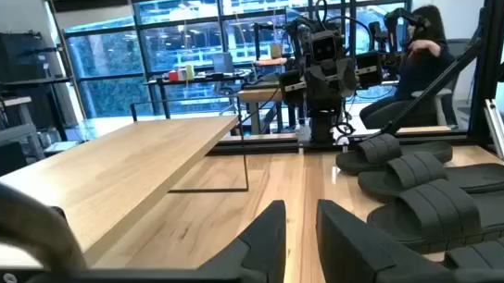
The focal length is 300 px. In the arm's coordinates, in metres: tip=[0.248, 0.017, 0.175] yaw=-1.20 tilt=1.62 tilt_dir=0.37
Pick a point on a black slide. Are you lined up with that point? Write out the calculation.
Black slide: at (412, 170)
Going straight down, the gripper lands: below the image
Offset right in the image: about 0.198 m
Offset up in the image: about 0.350 m
Image right, in the arm's axes = (cos(yaw), sin(yaw)) = (cos(-1.20), sin(-1.20)) = (0.362, -0.932)
Image up, in the arm's axes = (-sin(yaw), cos(yaw)) = (0.932, 0.362)
Move = offset right * image right + offset up * image up = 0.198 * (0.362, -0.932) + 0.350 * (0.932, 0.362) = (0.398, -0.058) m
Target = tip + move = (0.248, 0.017) + (0.398, -0.058) = (0.646, -0.041) m
Length of the move = sqrt(0.398^2 + (-0.058)^2) = 0.402 m
Lined up (within 0.02 m)? 0.402 >= 0.02, so no
